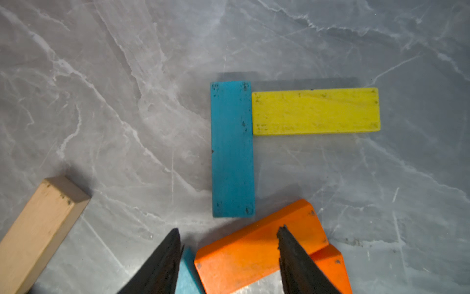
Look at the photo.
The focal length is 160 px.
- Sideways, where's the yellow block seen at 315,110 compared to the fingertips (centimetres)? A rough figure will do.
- Probably 6cm to the right.
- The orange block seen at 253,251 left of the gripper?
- No
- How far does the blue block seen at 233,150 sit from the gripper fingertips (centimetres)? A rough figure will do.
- Close to 5cm.
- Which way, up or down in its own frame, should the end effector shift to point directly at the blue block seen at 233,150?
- You'd move up.
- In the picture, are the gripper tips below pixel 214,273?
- No.
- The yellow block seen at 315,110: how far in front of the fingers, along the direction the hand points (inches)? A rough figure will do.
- 2in forward.
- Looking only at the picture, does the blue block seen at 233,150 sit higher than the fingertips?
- Yes.
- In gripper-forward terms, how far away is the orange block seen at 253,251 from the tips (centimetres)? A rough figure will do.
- 1cm ahead.
